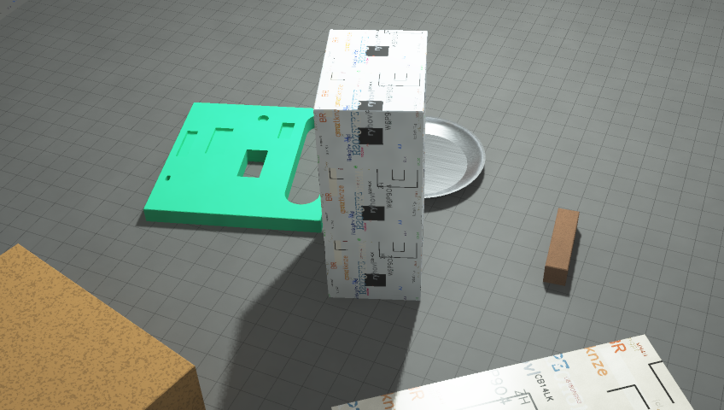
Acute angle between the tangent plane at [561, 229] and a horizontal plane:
0 deg
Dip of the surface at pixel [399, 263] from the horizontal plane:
90 deg
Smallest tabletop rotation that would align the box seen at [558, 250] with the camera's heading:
19 deg
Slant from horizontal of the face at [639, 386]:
0 deg
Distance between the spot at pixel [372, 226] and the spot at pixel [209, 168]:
27 centimetres
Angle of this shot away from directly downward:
49 deg
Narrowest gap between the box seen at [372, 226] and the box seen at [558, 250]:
12 centimetres
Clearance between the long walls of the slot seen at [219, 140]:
2 centimetres
